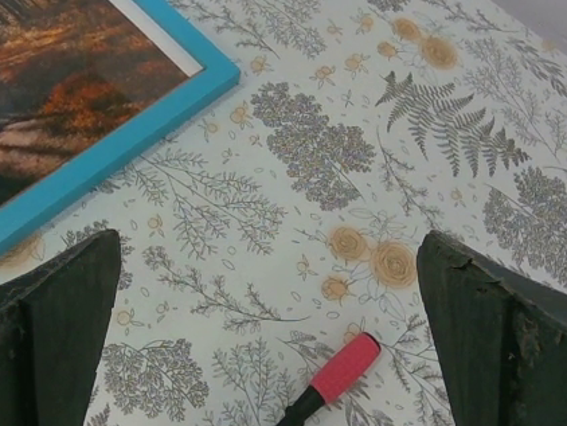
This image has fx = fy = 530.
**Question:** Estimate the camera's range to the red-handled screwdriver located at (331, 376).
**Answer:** About 363 mm.

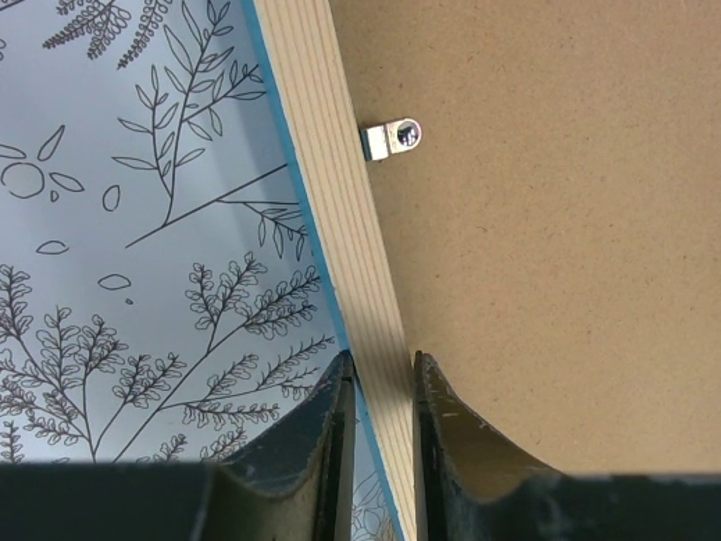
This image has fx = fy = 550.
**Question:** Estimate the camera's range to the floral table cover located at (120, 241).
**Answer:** About 134 mm.

